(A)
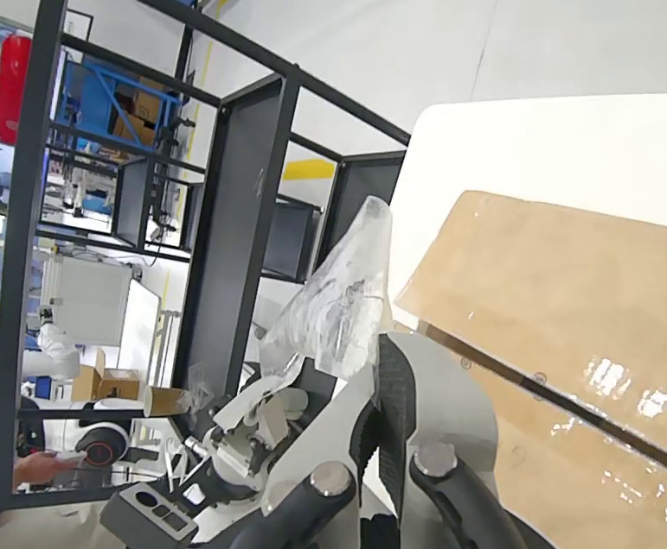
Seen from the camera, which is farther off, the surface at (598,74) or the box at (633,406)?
the surface at (598,74)
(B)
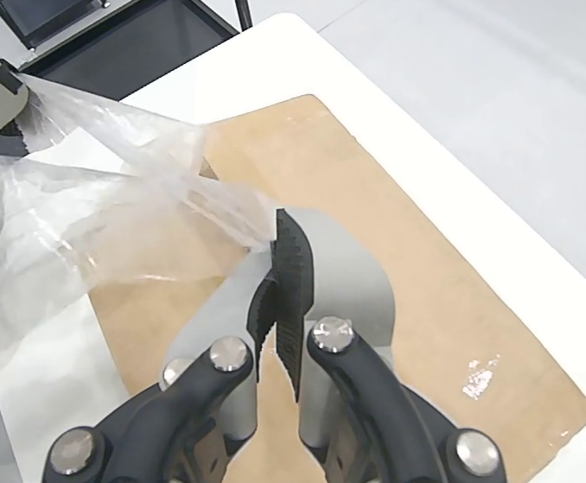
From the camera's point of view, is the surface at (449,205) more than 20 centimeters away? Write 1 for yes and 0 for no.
1
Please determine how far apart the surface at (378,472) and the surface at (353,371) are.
around 1.8 centimeters
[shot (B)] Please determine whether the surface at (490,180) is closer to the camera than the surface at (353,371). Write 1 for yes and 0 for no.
0
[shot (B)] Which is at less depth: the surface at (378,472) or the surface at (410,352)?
the surface at (378,472)
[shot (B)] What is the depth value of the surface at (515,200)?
around 110.7 centimeters
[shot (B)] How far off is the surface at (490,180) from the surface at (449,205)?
around 74.8 centimeters
